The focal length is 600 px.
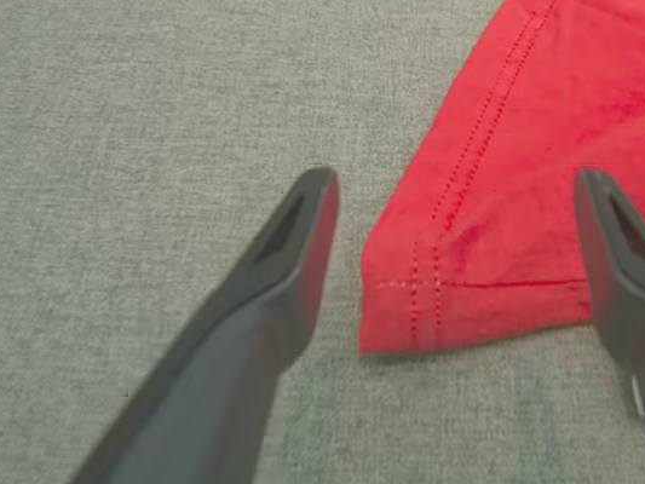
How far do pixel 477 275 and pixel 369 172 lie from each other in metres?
0.05

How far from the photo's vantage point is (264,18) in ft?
0.66

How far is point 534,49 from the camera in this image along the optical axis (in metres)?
0.18

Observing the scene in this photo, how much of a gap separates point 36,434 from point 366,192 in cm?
9.0

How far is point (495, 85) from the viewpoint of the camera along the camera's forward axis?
16.9 cm

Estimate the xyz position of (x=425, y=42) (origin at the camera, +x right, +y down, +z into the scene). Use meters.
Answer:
(0.034, -0.067, 0.191)

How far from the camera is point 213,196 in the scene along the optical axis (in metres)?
0.17

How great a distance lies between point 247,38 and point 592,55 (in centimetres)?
11.3

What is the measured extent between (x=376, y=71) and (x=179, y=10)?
0.07 metres

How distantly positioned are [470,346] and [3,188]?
0.417 ft

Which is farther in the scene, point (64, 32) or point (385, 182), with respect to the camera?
point (64, 32)

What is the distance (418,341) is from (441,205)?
36 mm

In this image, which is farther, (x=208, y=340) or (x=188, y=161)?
(x=188, y=161)

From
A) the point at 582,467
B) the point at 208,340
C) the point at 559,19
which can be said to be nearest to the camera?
the point at 208,340

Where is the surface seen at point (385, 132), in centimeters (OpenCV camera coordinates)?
(1.8, -3.2, 17.1)

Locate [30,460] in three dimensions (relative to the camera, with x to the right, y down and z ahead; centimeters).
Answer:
(-5.8, 4.4, 13.9)

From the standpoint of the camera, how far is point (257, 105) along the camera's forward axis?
180 mm

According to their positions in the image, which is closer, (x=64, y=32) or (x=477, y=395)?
(x=477, y=395)

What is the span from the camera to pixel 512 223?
142mm

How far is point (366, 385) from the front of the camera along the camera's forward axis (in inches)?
5.44

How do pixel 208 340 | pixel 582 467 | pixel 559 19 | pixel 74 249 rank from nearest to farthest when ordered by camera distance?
pixel 208 340 < pixel 582 467 < pixel 74 249 < pixel 559 19

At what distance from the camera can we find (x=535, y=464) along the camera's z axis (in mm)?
127

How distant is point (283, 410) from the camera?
138mm
